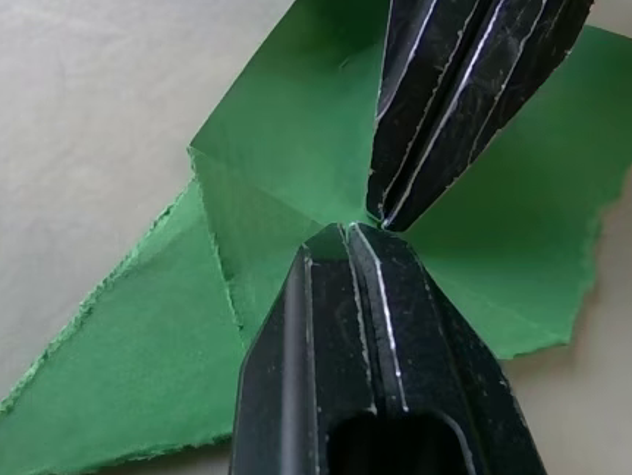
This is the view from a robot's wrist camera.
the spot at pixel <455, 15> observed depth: 9.6 centimeters
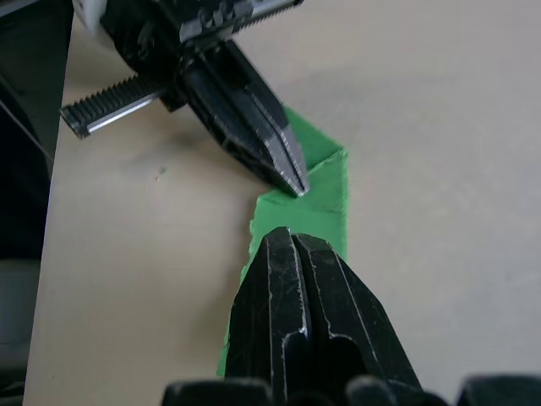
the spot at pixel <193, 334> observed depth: 12.3 centimeters
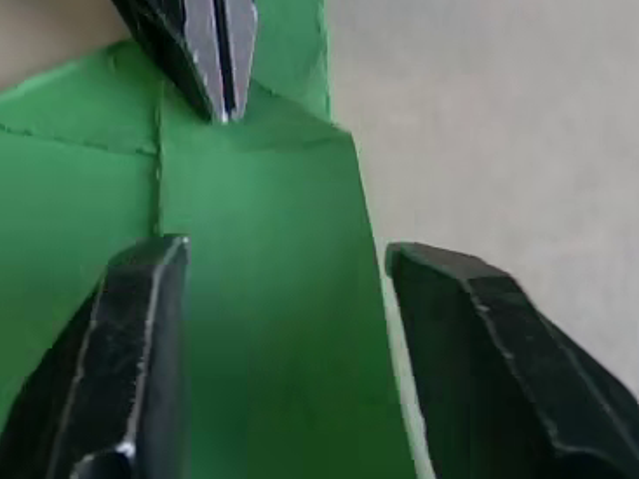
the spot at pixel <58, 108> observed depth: 12.9 centimeters
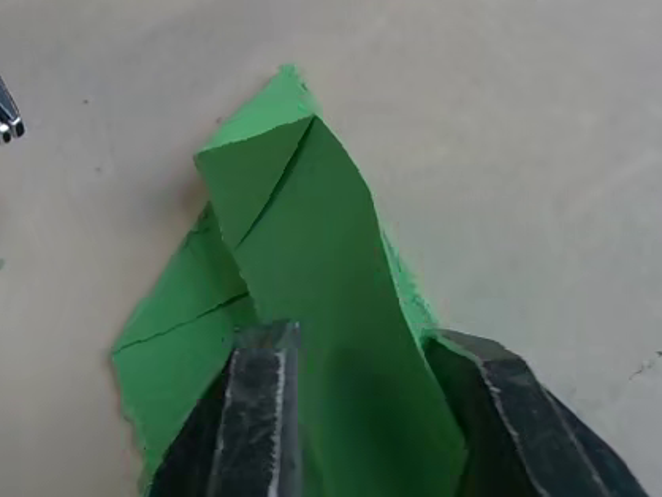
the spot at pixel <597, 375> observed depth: 11.3 centimeters
